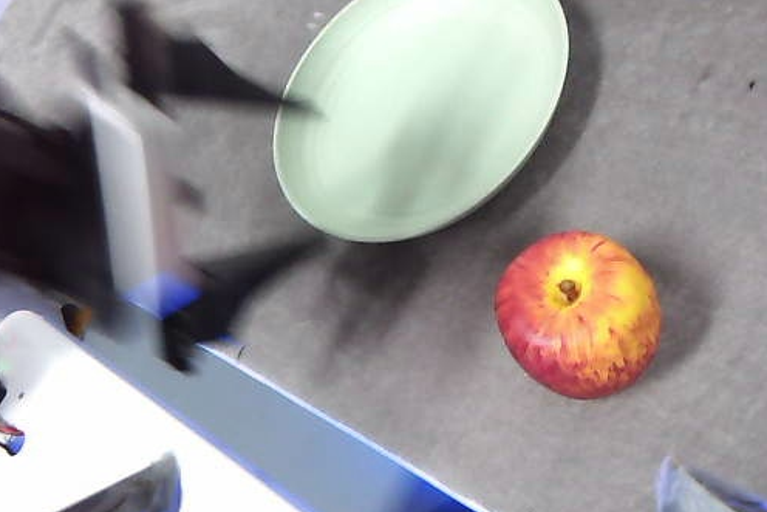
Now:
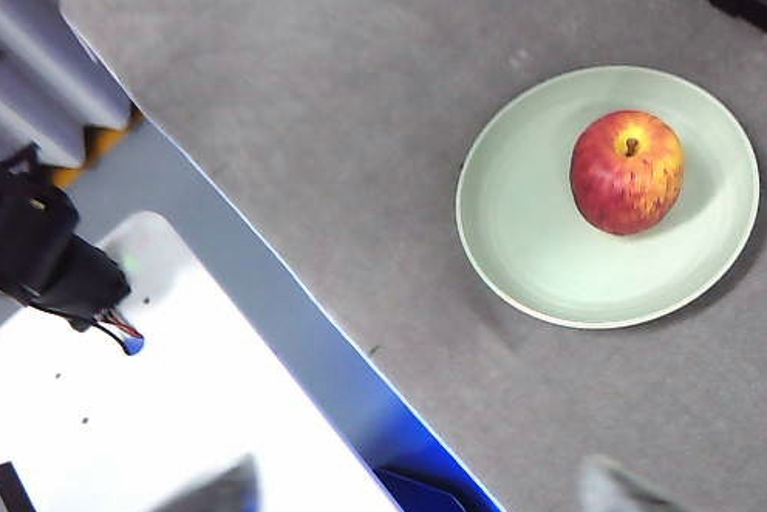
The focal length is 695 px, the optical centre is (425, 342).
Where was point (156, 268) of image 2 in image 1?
[28, 360]
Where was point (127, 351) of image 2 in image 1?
[10, 452]
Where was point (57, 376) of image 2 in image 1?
out of view
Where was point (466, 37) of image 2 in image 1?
[262, 26]
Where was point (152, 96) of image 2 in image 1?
hidden
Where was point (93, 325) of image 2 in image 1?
out of view
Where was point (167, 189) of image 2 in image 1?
hidden
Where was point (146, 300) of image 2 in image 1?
[21, 395]
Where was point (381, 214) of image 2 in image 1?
[220, 218]
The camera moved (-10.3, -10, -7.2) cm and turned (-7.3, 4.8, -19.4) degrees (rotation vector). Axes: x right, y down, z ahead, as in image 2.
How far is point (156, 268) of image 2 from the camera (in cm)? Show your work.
Match in image 1: (28, 360)
Lens distortion: small
With the camera's turn undone = (28, 360) rotated by (7.3, -4.8, 19.4) degrees = (-27, 118)
Parallax in x = -27 - 156 = -183 px
Pixels from centre = -27 - 425 = -452 px
Depth = (focal length × move right - pixels from centre × move ahead) / parallax = (695 × (-10.3) - (-452) × (-7.2)) / (-183) = (-7158.5 - 3254.4) / (-183) = -10412.9 / (-183) = 56.9 cm
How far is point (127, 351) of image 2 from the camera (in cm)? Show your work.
Match in image 1: (10, 452)
Lens distortion: small
With the camera's turn undone = (10, 452) rotated by (7.3, -4.8, 19.4) degrees = (-72, 206)
Parallax in x = -72 - 127 = -199 px
Pixels from centre = -72 - 425 = -497 px
Depth = (focal length × move right - pixels from centre × move ahead) / parallax = (695 × (-10.3) - (-497) × (-7.2)) / (-199) = (-7158.5 - 3578.4) / (-199) = -10736.9 / (-199) = 54.0 cm
